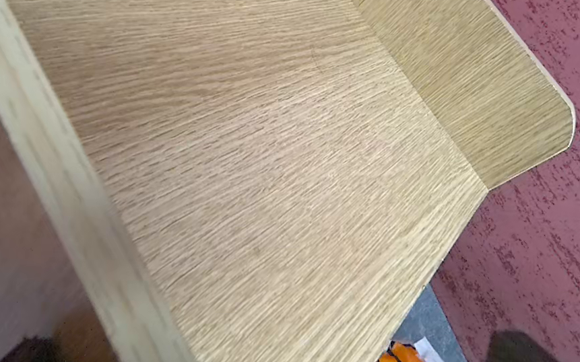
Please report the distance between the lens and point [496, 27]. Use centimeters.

30.5 cm

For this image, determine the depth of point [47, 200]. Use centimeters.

7.8 cm

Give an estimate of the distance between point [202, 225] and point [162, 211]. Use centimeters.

1.8 cm

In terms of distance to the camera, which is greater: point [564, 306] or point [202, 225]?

point [564, 306]

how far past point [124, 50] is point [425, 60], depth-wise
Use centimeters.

13.7 cm

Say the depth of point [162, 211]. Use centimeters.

18.9 cm

